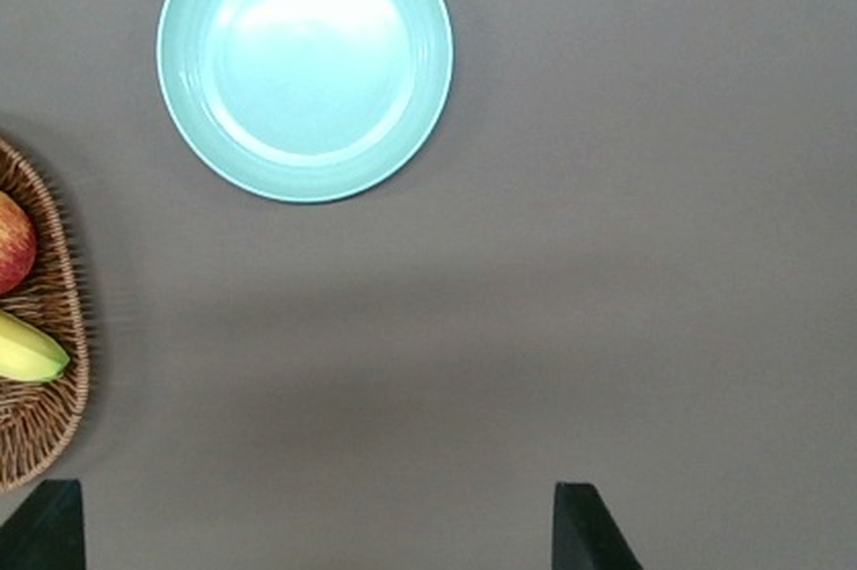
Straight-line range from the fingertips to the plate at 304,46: 42 centimetres.
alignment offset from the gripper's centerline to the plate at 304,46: Left: 4 centimetres and up: 13 centimetres.
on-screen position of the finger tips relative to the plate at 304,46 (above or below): Below.
